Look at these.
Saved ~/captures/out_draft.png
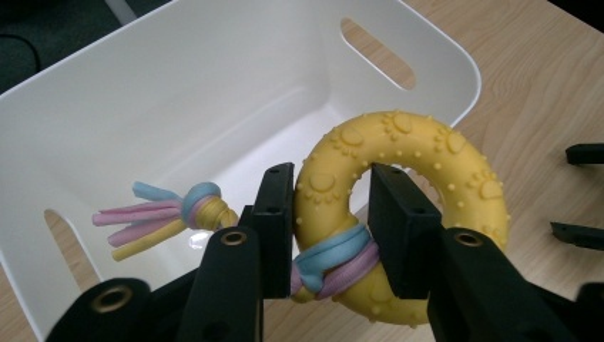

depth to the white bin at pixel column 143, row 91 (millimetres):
232
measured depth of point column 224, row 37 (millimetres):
248
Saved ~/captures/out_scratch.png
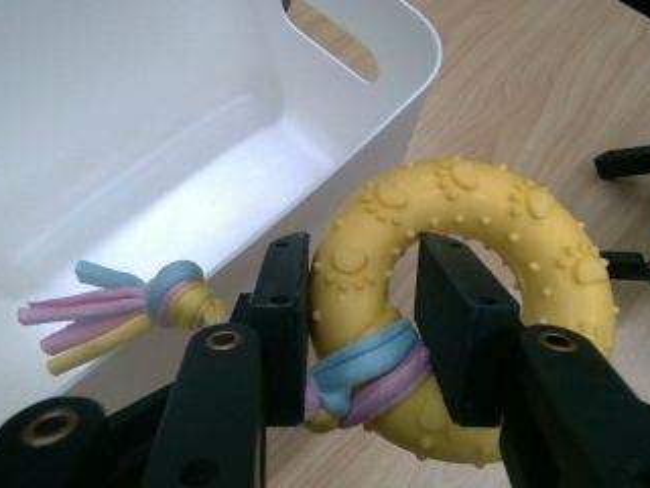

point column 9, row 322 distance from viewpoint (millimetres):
277
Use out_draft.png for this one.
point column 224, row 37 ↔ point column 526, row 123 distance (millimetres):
325
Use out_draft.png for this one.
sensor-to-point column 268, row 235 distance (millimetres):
75
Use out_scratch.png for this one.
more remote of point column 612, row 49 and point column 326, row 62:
point column 612, row 49
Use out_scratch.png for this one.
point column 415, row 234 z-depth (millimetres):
98
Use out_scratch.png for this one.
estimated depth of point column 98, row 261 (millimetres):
304
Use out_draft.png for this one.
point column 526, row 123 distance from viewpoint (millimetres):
336
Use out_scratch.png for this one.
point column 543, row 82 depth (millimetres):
386
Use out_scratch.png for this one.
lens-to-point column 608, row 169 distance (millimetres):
336
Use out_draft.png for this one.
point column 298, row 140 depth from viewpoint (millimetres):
324
